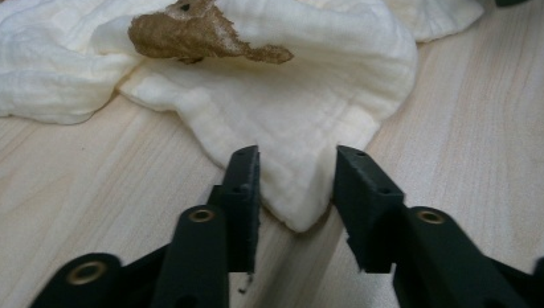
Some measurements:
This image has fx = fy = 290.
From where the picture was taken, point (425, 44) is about 0.144 m away.
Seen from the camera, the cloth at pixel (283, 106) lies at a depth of 0.112 m.
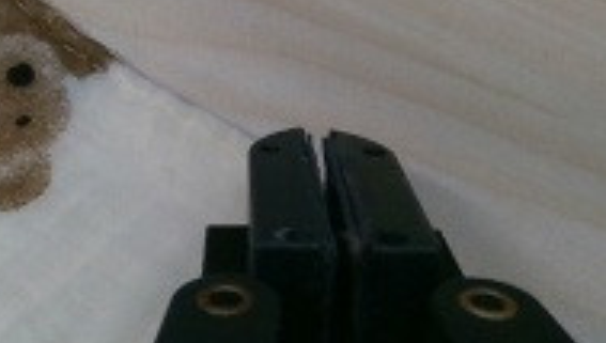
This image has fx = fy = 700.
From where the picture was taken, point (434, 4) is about 0.140 m away.
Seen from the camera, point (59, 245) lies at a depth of 0.116 m.
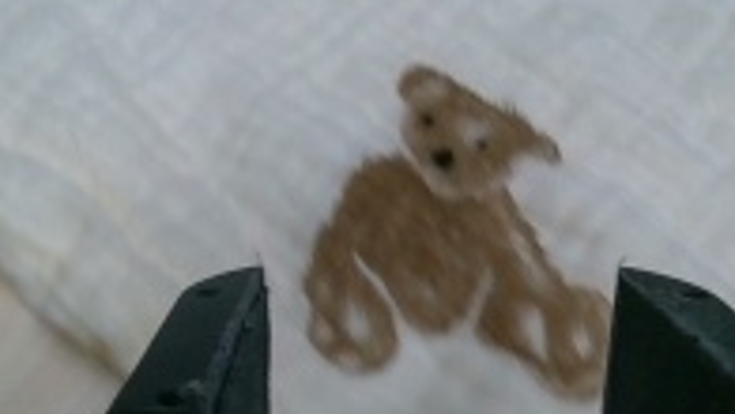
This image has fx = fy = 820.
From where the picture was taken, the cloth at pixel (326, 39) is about 0.199 m away.
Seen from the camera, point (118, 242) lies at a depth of 0.164 m.
